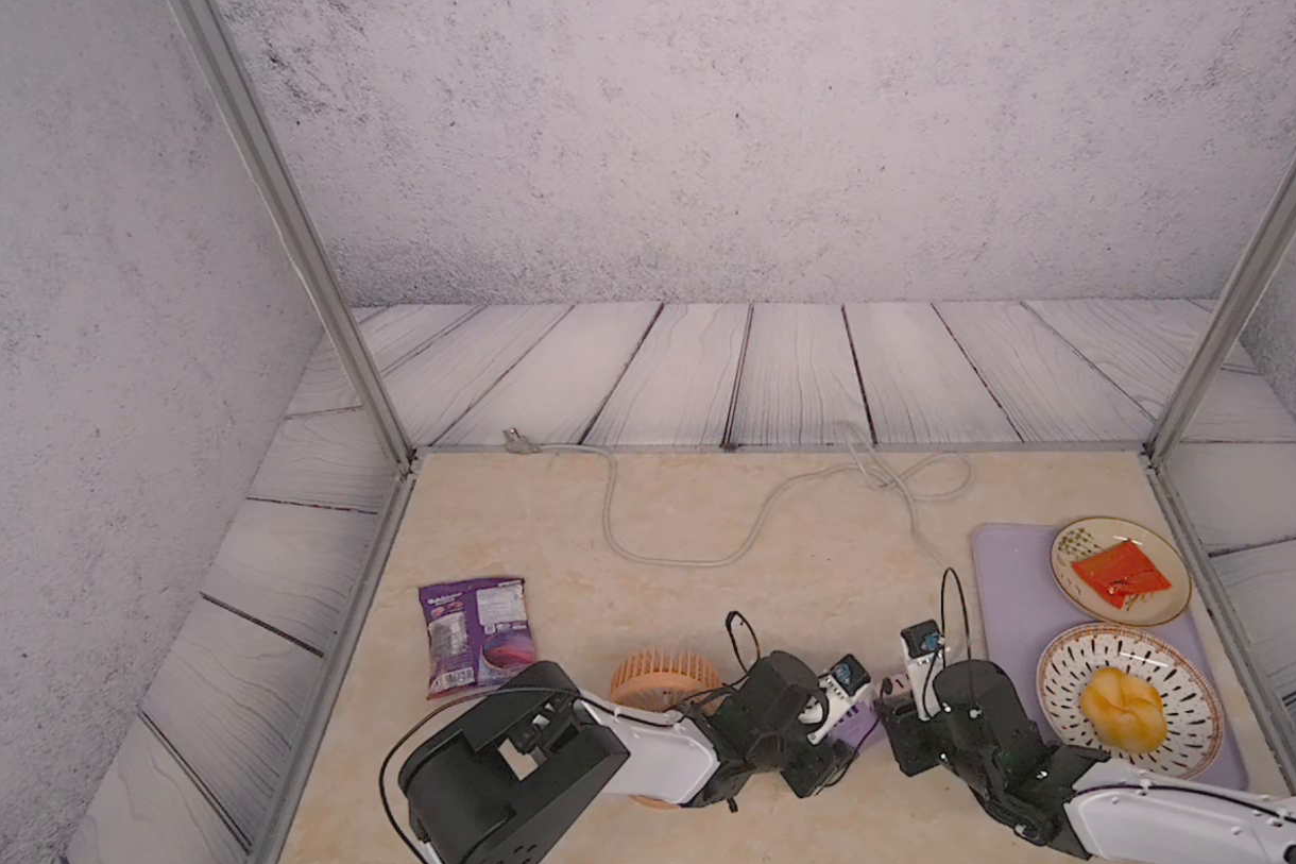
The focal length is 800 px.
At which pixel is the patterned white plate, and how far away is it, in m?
(1084, 650), 0.983 m
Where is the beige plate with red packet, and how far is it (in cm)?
(1119, 568), 106.4 cm
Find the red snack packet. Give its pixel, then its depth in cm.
(1121, 572), 105.2 cm
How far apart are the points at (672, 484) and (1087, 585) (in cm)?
59.2
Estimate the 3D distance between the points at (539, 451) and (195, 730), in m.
0.593
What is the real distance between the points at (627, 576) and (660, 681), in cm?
27.0
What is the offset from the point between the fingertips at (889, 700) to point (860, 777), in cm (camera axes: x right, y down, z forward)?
-3.0, 9.0, 1.4
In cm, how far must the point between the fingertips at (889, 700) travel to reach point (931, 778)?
10.2
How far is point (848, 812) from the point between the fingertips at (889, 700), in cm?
12.8
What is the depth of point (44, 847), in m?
0.630
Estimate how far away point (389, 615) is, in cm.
105.2
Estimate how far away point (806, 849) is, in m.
0.854
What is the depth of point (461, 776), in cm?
50.0
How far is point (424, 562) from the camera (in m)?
1.113
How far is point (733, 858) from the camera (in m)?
0.849
